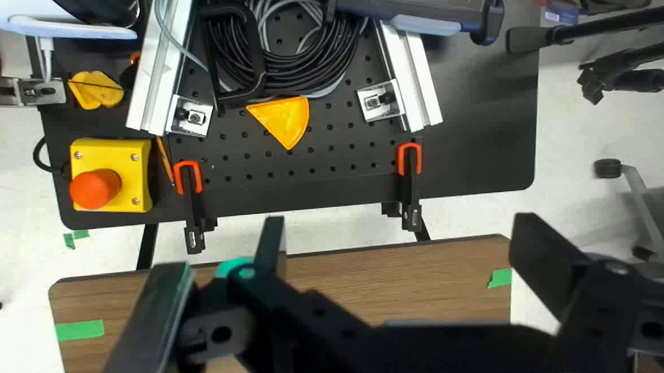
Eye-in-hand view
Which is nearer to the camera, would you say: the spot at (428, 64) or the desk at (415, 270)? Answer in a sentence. The spot at (428, 64) is in front.
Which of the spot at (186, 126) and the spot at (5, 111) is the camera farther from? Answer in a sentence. The spot at (5, 111), it's more distant.
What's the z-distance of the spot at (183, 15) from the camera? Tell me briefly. 43.4 cm from the camera.
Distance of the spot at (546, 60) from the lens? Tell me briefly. Close to 128.9 cm.
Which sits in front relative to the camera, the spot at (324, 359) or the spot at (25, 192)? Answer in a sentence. The closer one is the spot at (324, 359).
